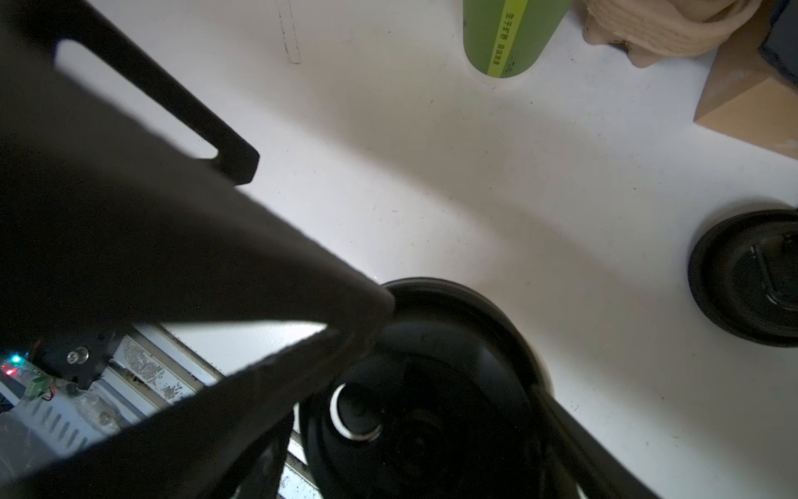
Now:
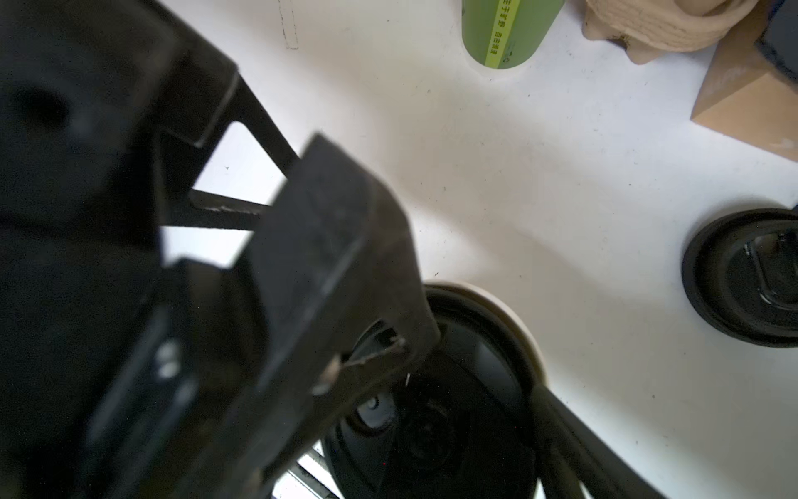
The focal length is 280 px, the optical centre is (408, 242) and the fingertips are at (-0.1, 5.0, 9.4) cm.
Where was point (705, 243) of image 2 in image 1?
[711, 245]
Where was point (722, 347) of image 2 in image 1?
[729, 346]
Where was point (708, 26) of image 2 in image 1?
[710, 32]
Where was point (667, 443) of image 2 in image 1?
[678, 442]
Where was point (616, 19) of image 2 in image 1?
[618, 26]
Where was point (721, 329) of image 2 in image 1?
[726, 329]
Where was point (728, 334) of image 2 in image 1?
[734, 334]
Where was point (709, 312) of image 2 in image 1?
[715, 313]
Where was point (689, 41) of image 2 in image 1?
[691, 47]
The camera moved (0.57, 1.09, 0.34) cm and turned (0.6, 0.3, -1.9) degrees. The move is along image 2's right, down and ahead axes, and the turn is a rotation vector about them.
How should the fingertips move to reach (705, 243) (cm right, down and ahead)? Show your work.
In image 1: (711, 245)
Lens distortion: small
With the camera's turn undone = (711, 245) rotated by (-0.6, -0.3, 1.9) degrees = (708, 258)
Disparity in y = 258 − 243 = 15 px
Pixels from centre = 258 − 242 = 16 px
Depth = (focal length × move down − pixels from centre × move ahead) ÷ disparity = (280 × 1.09 − 16 × 0.34) ÷ 15 = (305.2 − 5.44) ÷ 15 = 299.76 ÷ 15 = 20.0 cm
Right of the camera = (x − centre x) × depth ÷ focal length = (705 − 408) × 20.0 ÷ 280 = 21.2 cm
Down from the camera = (y − centre y) × depth ÷ focal length = (243 − 242) × 20.0 ÷ 280 = 0.1 cm
From the fingertips = (right, down, depth) − fingertips = (21.2, 0.1, 20.0) − (-0.1, 5.0, 9.4) = (21.3, -4.9, 10.6) cm
Would the fingertips close on that exact spot? no
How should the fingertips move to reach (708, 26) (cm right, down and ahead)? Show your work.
In image 1: (710, 32)
Lens distortion: small
With the camera's turn undone = (710, 32) rotated by (-0.6, -0.3, 1.9) degrees = (711, 48)
Disparity in y = 48 − 26 = 22 px
Pixels from centre = 48 − 242 = -194 px
Depth = (focal length × move down − pixels from centre × move ahead) ÷ disparity = (280 × 1.09 − (-194) × 0.34) ÷ 22 = (305.2 − (-65.96)) ÷ 22 = 371.16 ÷ 22 = 16.9 cm
Right of the camera ≈ 18.2 cm
Down from the camera ≈ -12.3 cm
From the fingertips = (right, down, depth) − fingertips = (18.2, -12.3, 16.9) − (-0.1, 5.0, 9.4) = (18.3, -17.3, 7.5) cm
Would the fingertips close on that exact spot? no
